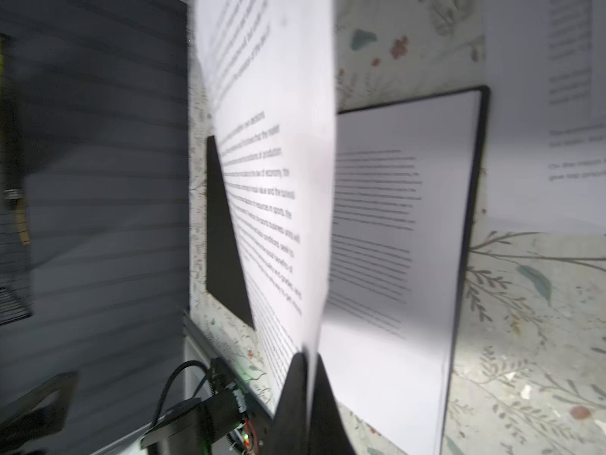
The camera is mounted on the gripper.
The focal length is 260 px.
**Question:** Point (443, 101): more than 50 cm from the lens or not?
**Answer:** No.

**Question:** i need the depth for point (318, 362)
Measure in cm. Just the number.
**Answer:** 8.7

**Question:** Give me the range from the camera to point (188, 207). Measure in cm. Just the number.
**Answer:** 66.4

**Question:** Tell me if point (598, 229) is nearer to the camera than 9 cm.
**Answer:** No.

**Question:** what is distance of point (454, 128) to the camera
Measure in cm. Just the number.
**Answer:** 19.3

